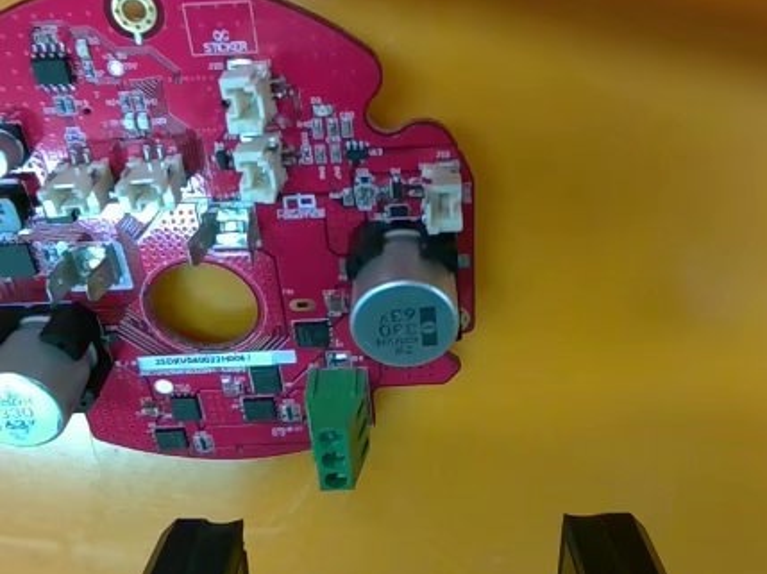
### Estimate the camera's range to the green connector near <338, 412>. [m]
0.118 m.

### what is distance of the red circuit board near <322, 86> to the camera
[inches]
3.9 in.

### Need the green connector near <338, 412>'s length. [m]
0.021 m.

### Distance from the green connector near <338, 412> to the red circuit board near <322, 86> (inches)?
2.1 in.

